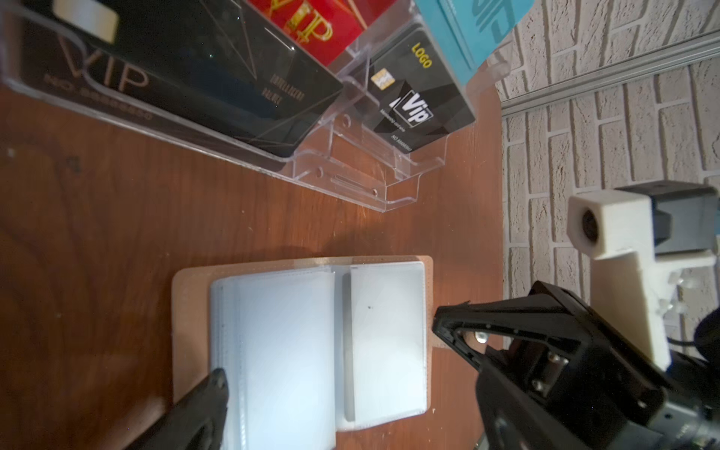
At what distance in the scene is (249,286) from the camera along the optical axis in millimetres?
120

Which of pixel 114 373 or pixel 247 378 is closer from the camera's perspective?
pixel 114 373

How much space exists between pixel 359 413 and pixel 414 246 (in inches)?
6.11

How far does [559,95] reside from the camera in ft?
2.107

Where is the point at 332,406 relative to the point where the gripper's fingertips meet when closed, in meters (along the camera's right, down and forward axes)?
(-0.012, 0.043, 0.053)

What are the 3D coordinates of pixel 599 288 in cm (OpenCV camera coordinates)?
(15.6, 3.2, 16.0)

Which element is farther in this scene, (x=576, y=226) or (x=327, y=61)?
(x=576, y=226)

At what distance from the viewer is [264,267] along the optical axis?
13.0 cm

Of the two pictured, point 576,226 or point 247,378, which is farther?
point 576,226

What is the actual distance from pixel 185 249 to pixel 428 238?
0.809 ft

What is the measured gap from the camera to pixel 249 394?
0.381ft

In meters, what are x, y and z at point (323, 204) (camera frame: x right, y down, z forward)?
(-0.019, -0.018, 0.166)

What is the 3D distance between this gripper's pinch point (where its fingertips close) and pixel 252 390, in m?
0.054

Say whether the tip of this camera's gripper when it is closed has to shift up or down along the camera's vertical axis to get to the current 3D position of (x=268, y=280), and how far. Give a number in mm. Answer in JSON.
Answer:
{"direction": "up", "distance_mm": 29}

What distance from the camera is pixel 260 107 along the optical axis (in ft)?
0.339

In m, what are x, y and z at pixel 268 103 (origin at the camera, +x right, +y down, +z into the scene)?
(-0.035, -0.050, 0.103)

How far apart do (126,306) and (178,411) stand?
0.043m

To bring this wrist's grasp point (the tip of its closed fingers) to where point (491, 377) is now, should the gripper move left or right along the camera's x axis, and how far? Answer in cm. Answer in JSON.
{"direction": "right", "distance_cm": 4.7}

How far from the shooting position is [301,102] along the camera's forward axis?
10.8 cm

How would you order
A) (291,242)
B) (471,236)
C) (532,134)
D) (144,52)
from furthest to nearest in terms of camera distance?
(532,134) → (471,236) → (291,242) → (144,52)

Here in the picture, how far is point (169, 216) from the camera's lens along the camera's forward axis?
0.331ft

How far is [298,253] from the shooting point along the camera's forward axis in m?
0.148

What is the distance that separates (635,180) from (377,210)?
690 millimetres

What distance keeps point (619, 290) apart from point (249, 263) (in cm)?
20.3

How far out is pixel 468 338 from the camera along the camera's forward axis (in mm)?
178

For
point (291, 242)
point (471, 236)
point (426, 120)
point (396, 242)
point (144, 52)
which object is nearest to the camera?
point (144, 52)

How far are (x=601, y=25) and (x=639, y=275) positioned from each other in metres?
0.650
